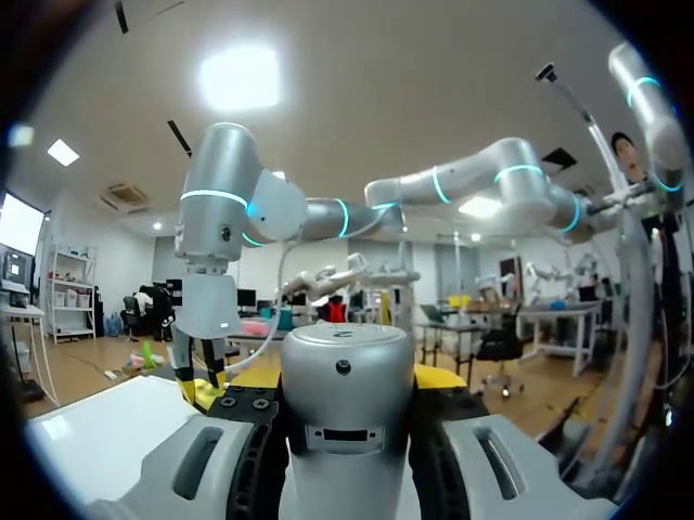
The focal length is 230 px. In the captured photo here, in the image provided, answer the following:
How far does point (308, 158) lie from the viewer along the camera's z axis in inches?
100.38

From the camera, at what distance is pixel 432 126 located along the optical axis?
1.945 metres

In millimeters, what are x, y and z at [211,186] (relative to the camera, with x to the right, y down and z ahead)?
(-168, -97, 227)

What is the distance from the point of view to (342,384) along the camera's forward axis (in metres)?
0.066

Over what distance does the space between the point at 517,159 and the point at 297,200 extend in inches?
17.52

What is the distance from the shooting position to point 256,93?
4.484ft

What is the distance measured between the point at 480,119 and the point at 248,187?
8.124 ft

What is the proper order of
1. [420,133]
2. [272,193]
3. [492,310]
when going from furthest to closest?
1. [492,310]
2. [420,133]
3. [272,193]

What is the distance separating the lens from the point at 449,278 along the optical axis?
15.728ft

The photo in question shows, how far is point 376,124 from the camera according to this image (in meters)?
1.981

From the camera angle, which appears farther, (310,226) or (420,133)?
(420,133)

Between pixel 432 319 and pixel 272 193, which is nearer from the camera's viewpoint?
pixel 272 193

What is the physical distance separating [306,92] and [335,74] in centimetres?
31.7

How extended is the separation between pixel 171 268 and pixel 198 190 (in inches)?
209.56

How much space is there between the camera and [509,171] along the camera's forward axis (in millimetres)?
364

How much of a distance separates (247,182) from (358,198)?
3.552 metres

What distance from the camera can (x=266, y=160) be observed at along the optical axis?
247.9cm

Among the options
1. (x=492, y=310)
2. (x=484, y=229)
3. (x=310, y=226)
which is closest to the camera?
(x=310, y=226)

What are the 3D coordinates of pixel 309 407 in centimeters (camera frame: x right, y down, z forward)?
(-1.4, 4.8, 6.7)

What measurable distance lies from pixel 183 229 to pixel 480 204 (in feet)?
14.206

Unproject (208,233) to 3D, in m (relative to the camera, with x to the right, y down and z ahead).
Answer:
(-0.166, -0.040, 0.227)

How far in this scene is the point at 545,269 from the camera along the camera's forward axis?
269.6 cm

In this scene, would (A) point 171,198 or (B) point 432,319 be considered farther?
(A) point 171,198
